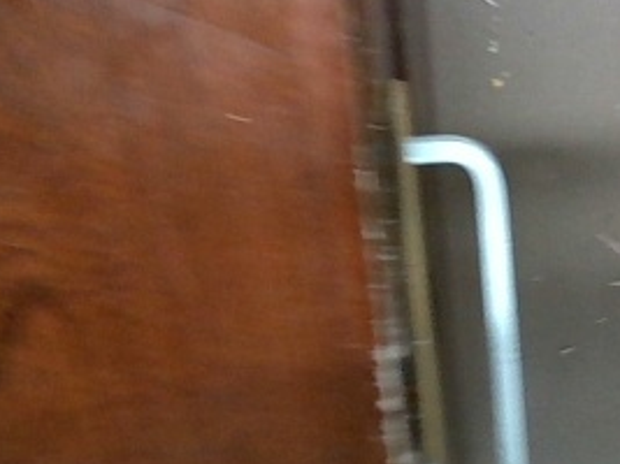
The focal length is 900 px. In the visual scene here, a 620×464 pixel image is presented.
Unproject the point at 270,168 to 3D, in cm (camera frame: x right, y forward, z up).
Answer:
(-1.0, 25.7, 1.8)

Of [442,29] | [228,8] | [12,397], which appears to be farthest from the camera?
[442,29]

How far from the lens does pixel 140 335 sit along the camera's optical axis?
0.279 m

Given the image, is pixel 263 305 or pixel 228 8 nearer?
pixel 228 8

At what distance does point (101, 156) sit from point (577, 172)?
0.865 feet

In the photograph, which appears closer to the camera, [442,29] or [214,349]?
[214,349]

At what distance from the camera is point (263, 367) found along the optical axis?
0.275 metres

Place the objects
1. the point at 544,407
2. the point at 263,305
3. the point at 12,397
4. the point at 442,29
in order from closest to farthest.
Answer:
the point at 263,305
the point at 12,397
the point at 442,29
the point at 544,407

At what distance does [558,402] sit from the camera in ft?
1.584

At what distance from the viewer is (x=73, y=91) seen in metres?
0.261

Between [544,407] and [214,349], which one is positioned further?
[544,407]

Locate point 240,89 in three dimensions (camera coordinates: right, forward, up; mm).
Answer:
(-18, 252, 39)

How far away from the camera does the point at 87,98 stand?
261mm

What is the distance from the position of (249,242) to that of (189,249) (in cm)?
1.8

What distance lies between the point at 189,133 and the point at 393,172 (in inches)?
2.47

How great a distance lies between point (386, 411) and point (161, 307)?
0.073m

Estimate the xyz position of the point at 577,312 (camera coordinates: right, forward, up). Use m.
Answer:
(0.142, 0.466, -0.043)

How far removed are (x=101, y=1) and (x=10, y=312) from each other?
9.6cm

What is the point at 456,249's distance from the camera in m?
0.469

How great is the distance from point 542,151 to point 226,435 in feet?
0.779

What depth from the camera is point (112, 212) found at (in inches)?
10.61

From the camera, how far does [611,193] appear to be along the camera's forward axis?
0.445 metres

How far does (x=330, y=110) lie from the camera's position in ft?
0.817
